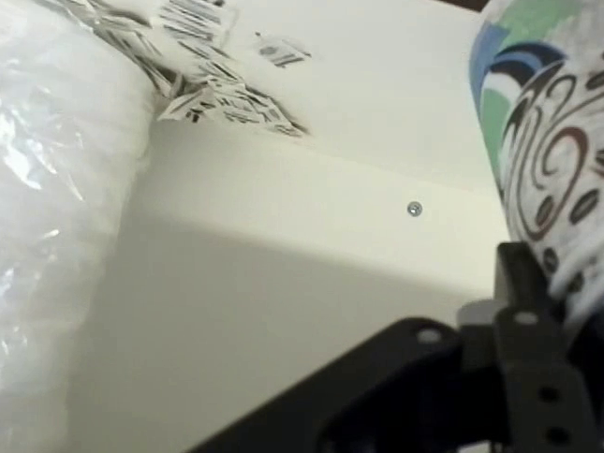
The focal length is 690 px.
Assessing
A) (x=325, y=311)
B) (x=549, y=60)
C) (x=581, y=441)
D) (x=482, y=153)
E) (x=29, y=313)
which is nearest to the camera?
(x=581, y=441)

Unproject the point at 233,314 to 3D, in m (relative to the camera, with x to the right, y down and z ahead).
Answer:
(-0.054, 0.071, 0.574)

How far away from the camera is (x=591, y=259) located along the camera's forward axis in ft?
0.42

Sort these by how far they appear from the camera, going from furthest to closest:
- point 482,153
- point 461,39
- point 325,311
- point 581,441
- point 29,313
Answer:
point 325,311
point 482,153
point 29,313
point 461,39
point 581,441

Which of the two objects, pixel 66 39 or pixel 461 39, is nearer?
pixel 461 39

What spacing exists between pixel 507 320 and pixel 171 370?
1.580ft

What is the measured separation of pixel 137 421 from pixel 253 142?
0.24 m

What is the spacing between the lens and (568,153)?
0.476 ft

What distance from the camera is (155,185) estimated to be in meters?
0.58

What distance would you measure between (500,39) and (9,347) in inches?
12.07

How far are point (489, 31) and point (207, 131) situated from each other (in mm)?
403

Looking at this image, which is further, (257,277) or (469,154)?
(257,277)

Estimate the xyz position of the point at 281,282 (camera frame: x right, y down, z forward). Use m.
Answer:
(-0.016, 0.046, 0.575)

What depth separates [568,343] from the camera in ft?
0.41

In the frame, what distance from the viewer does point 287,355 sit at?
571 mm

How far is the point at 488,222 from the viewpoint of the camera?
1.895 feet

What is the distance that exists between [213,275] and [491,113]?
1.362ft

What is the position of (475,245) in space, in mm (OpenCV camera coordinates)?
(149, 17, 576)

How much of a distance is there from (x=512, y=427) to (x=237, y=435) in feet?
0.12

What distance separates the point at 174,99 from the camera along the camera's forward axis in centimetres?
48.3

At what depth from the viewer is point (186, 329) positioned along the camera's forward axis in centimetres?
57.5

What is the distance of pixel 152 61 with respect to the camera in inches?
18.25

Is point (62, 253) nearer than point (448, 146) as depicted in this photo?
Yes
